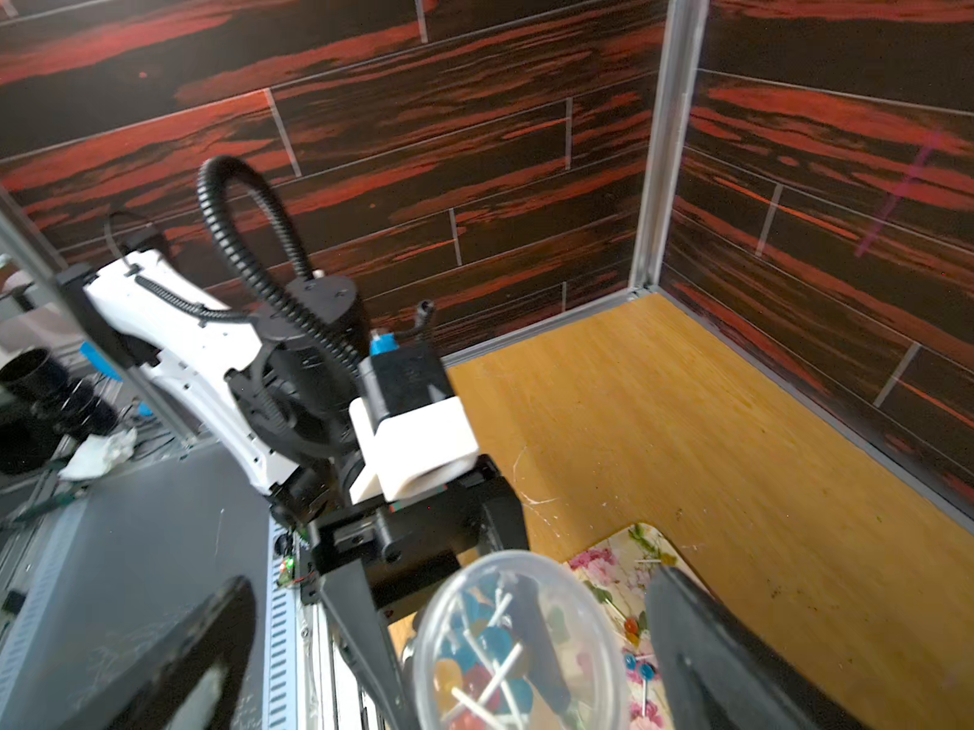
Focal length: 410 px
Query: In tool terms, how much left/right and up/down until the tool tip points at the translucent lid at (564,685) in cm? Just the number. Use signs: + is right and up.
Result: 3.1, -3.0
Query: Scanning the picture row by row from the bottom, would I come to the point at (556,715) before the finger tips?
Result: yes
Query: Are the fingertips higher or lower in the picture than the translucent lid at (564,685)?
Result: higher
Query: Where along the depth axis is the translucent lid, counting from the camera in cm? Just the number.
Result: 10.6
